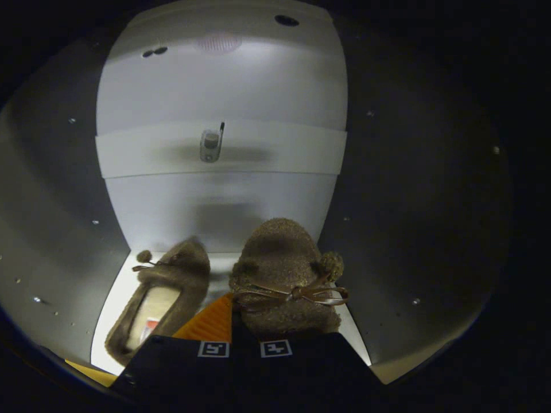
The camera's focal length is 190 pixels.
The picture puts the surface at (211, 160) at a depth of 19.5 centimeters.
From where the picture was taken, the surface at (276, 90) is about 16.9 centimeters away.
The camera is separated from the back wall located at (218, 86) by 15.2 centimeters.
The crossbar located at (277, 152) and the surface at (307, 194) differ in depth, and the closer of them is the crossbar located at (277, 152).
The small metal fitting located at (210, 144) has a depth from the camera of 18.1 centimeters.
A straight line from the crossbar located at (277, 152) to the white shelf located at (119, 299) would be 30.3 centimeters long.
